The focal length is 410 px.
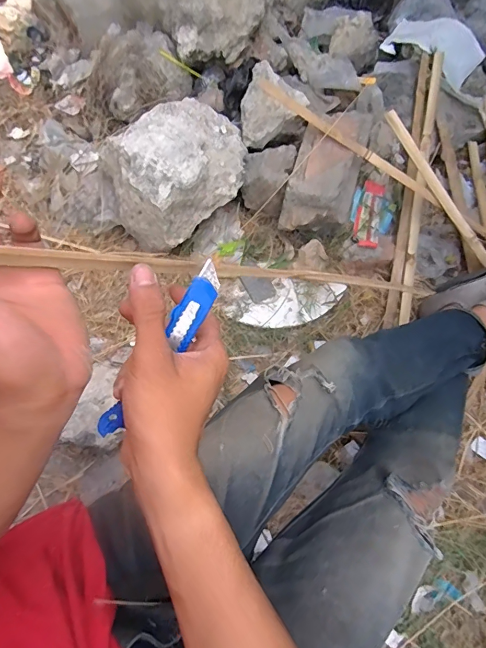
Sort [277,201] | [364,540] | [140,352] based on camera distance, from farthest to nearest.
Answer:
[277,201] > [364,540] > [140,352]

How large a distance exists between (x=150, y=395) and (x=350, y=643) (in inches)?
14.40

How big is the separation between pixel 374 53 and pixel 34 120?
945 millimetres

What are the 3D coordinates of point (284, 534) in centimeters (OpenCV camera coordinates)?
(5.5, 28.1, 53.0)

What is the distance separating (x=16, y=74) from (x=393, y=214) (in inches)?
42.94

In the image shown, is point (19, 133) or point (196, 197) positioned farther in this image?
point (19, 133)

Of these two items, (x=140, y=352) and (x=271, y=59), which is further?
(x=271, y=59)

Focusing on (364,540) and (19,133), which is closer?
(364,540)

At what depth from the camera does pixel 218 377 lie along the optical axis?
0.291 metres

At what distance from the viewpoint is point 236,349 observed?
88.7cm

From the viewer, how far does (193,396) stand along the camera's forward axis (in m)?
0.271

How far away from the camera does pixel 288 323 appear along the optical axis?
90.5 centimetres

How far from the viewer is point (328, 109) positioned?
109.7 cm

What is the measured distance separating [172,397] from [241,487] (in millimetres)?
268

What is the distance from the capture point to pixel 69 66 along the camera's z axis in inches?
46.62

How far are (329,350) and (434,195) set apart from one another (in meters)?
0.629

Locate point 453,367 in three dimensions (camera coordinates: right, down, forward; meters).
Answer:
(0.357, 0.075, 0.692)

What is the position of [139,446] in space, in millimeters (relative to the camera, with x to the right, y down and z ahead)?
(-67, 79, 257)

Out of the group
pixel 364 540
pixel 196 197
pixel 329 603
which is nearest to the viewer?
pixel 329 603

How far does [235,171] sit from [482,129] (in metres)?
0.708

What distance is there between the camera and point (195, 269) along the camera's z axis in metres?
0.963

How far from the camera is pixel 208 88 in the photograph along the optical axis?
1066mm

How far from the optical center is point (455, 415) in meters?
0.665
